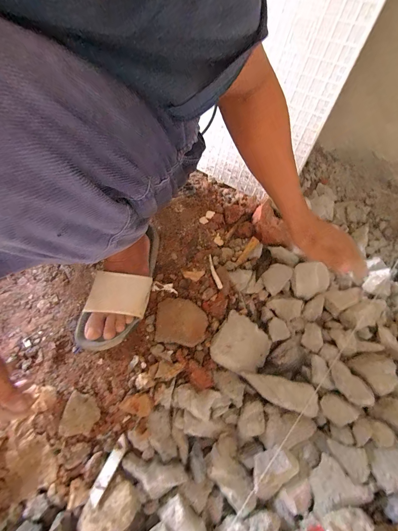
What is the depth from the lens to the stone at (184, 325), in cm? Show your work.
Opposite edges: (155, 322), (208, 322)
Actual size across the view ≈ 9.7 cm
Size in the image = 208 − 155 = 53 px
Focal length ≈ 250 px
Depth = focal length × actual size / size in the image = 250 × 9.7 / 53 = 45.8 cm
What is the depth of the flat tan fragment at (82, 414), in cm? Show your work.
Opposite edges: (81, 393), (66, 437)
Actual size across the view ≈ 7.5 cm
Size in the image = √((81 − 66)² + (437 − 393)²) = 46 px
Depth = focal length × actual size / size in the image = 250 × 7.5 / 46 = 40.8 cm
